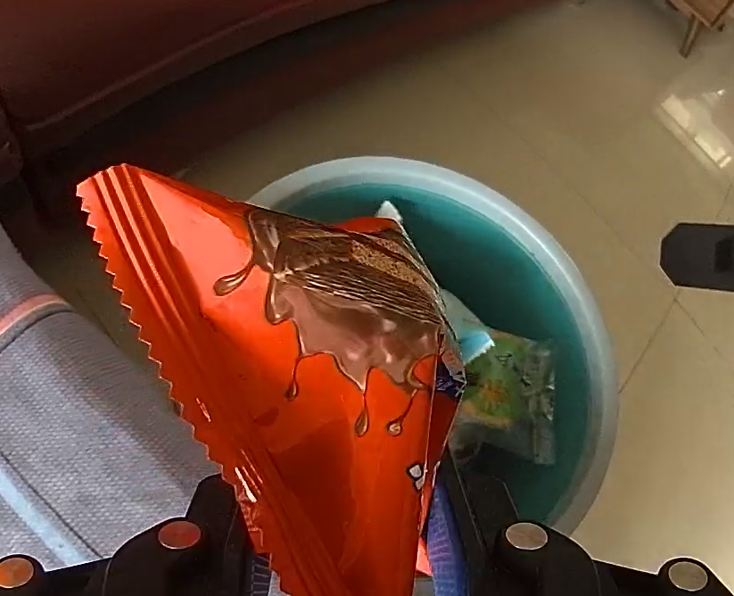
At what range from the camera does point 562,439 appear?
28.9 centimetres

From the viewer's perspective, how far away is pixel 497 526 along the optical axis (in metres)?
0.081

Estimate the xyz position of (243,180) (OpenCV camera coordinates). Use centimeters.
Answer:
(-18.1, -17.4, 78.4)

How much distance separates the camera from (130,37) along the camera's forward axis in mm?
378

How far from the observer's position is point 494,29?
1.136 metres

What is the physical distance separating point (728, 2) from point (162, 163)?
1629mm

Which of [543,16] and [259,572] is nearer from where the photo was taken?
[259,572]

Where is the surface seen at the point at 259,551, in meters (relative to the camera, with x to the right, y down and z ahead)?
(-0.016, 0.038, 0.074)

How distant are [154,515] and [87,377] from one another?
5.0cm

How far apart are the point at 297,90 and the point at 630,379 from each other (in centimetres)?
67.4

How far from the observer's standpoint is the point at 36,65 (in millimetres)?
333

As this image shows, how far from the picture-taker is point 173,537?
0.239 ft

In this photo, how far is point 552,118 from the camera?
1.052 m

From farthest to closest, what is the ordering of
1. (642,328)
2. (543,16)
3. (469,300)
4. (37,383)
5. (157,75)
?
(543,16)
(642,328)
(157,75)
(469,300)
(37,383)

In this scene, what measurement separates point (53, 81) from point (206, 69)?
17.3cm

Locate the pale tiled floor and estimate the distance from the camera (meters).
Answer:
(720, 433), 0.823 meters

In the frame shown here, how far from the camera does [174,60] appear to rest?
1.387 feet

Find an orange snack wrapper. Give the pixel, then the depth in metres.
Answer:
(308, 397), 0.079 metres

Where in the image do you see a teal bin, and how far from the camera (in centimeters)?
(577, 326), 30.4 centimeters

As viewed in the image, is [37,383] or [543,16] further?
[543,16]
